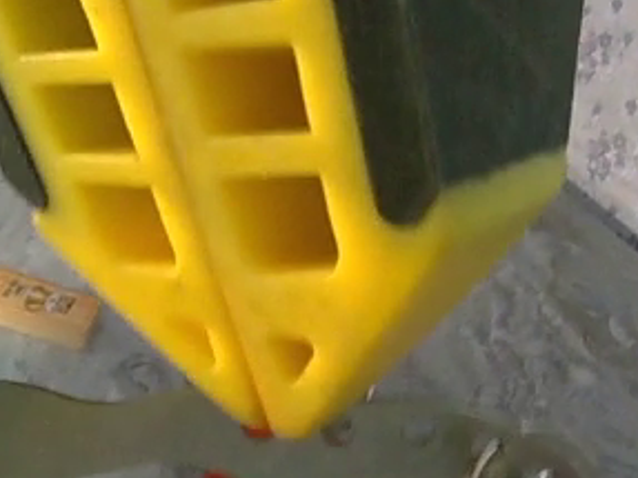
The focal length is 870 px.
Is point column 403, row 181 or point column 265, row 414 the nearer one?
Point column 403, row 181.
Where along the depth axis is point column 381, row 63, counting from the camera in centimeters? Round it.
6 centimeters.
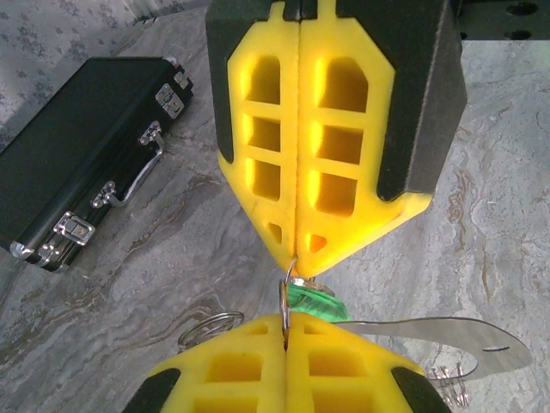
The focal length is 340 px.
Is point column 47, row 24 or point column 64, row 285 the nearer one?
Point column 64, row 285.
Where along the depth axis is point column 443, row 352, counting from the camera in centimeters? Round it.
23 centimeters.
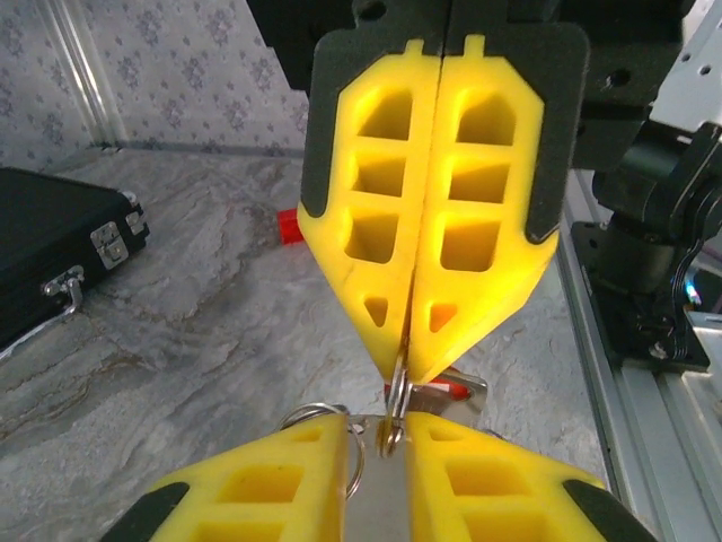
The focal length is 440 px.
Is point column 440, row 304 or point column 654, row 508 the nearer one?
Point column 440, row 304.
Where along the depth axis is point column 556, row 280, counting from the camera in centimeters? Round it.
42 centimeters.
